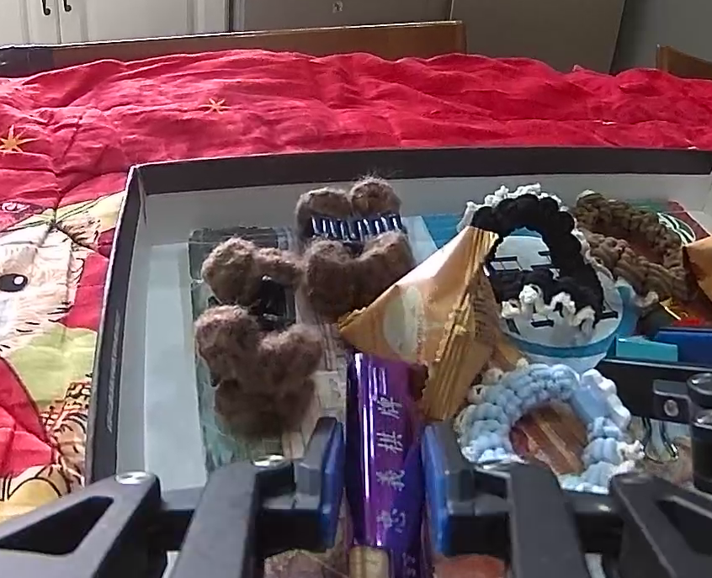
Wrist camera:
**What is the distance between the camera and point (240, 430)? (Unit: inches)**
roughly 7.3 in

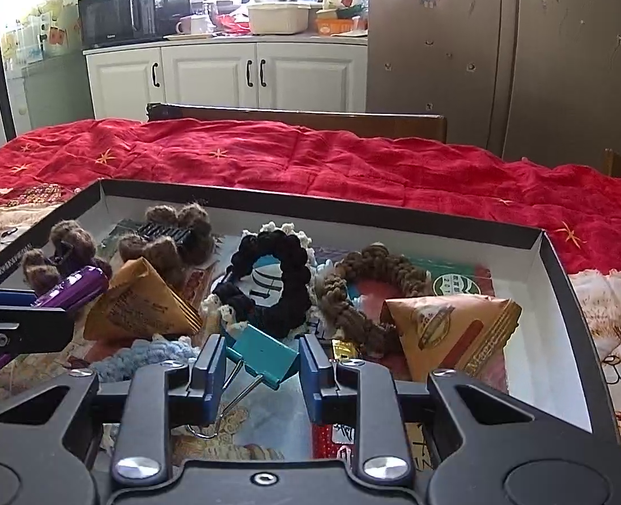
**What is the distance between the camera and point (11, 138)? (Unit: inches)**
roughly 57.4 in

